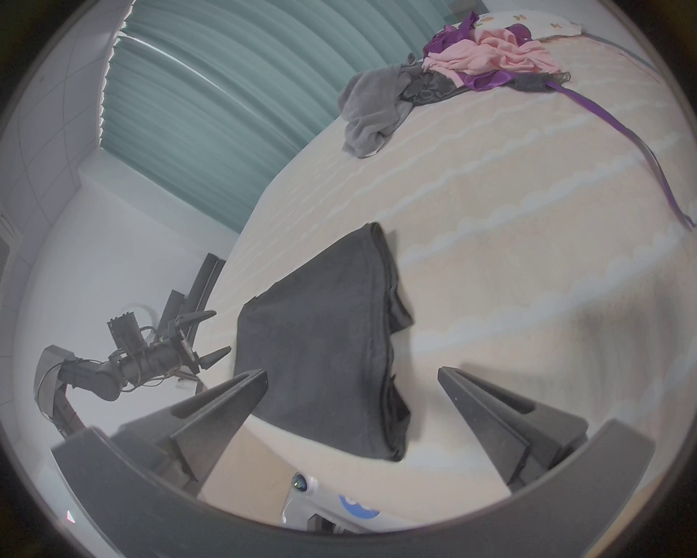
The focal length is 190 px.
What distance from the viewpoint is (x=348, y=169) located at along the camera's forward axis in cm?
35.0

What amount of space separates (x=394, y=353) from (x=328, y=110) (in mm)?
1695

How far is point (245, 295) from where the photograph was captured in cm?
44.4

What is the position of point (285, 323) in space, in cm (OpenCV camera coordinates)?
(-8.0, 5.6, 22.9)

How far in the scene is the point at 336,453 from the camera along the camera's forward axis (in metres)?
0.12

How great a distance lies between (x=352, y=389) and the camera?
131 mm

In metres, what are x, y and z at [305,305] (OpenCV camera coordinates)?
(-0.049, 0.030, 0.215)

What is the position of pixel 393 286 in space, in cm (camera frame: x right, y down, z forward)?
(3.7, 0.6, 15.3)

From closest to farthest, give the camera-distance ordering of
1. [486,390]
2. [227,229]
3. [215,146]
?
[486,390], [215,146], [227,229]

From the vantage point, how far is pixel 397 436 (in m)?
0.10

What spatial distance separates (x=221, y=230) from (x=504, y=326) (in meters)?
2.97

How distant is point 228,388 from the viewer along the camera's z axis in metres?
0.07

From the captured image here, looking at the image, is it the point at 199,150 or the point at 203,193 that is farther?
the point at 203,193

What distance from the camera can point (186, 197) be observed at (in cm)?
185.9

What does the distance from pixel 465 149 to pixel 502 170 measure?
0.06 meters

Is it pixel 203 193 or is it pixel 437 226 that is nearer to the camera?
pixel 437 226

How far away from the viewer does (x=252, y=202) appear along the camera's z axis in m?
1.99

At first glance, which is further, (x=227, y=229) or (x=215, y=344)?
(x=227, y=229)

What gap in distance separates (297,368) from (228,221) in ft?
9.14

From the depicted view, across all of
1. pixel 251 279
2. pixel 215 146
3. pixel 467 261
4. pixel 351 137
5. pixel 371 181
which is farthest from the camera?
pixel 215 146

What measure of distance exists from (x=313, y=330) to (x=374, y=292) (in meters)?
0.08

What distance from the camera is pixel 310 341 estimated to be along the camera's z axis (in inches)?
7.40

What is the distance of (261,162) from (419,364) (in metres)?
2.06
